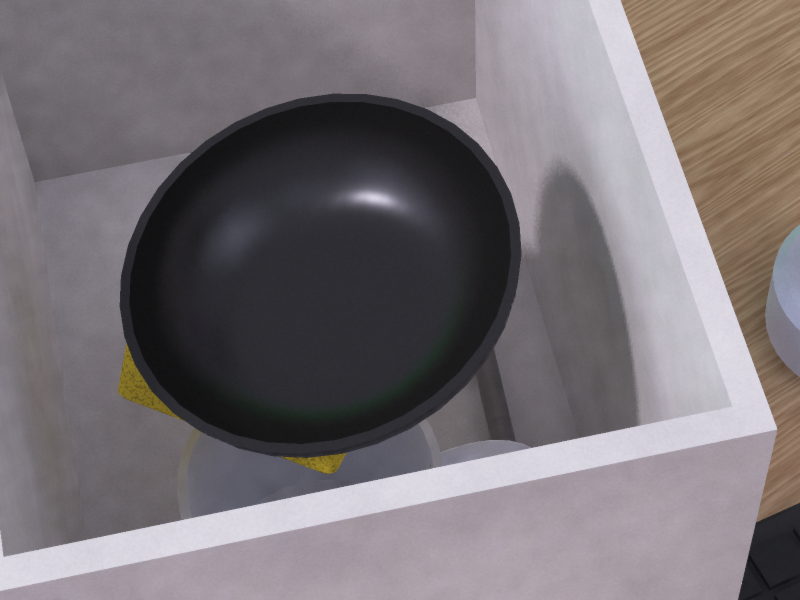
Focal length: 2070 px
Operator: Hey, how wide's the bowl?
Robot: 4.7 in
